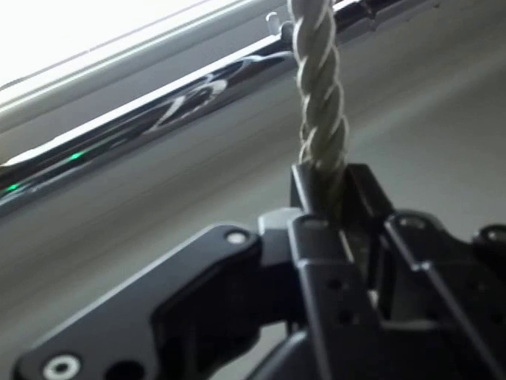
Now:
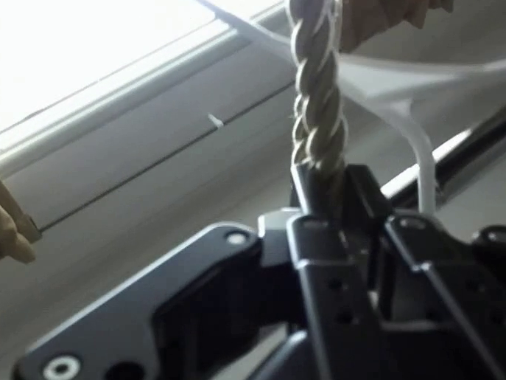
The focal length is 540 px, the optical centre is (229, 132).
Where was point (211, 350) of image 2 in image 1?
on the gripper
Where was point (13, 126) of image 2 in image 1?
[2, 88]
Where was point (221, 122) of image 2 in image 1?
hidden
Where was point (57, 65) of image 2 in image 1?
[49, 33]
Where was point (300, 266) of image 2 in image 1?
on the gripper
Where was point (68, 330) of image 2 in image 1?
on the gripper
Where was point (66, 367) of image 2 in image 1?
on the gripper
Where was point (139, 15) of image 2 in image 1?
out of view
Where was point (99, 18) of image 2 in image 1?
out of view
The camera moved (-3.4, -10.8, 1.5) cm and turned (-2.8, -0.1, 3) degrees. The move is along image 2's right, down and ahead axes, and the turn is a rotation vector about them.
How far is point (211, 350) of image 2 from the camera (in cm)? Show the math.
Same point in image 1: it moves with the camera, so can't triangulate
Estimated depth ≈ 11.3 cm
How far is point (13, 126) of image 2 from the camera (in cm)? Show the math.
Same point in image 1: (2, 88)
Lens distortion: small
Without the rotation = (2, 88) rotated by (2.8, 0.1, -3) degrees = (-1, 73)
Shift in y = 73 − 126 = -53 px
Pixels from centre = 73 − 132 = -59 px
Depth = (focal length × move down − pixels from centre × move ahead) / shift = (540 × (-10.8) − (-59) × 1.5) / (-53) = (-5832 − (-88.5)) / (-53) = -5743.5 / (-53) = 108.4 cm
